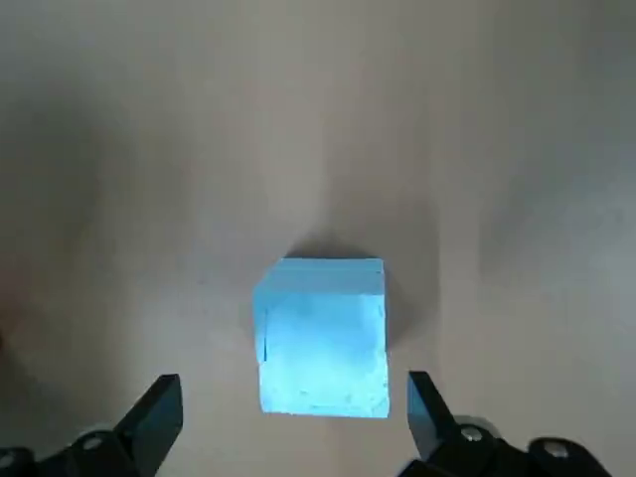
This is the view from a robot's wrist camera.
- From the camera's point of view, which is nearer: the blue foam block or the spot at pixel (541, 283)?
= blue foam block
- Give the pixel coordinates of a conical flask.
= not in view
- Has the spot at pixel (267, 73) got more than 9 centimeters of space between it and the camera? (Y/N)
= Y
